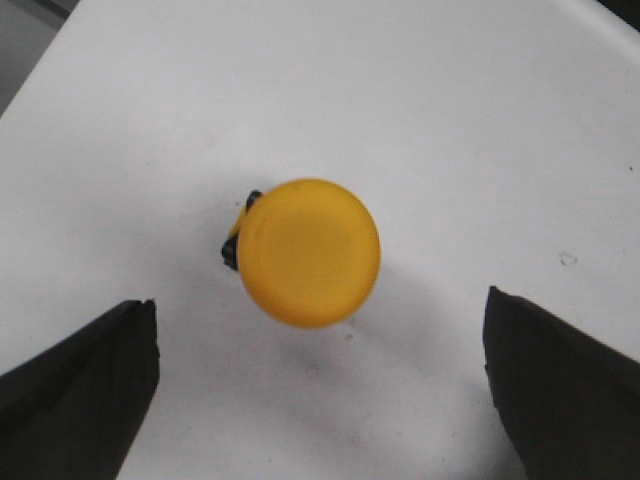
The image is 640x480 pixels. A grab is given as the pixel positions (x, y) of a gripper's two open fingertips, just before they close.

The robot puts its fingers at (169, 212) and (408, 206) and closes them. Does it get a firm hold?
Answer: Yes

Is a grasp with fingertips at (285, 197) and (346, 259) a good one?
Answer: No

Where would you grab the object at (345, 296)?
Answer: [[295, 347], [297, 154]]

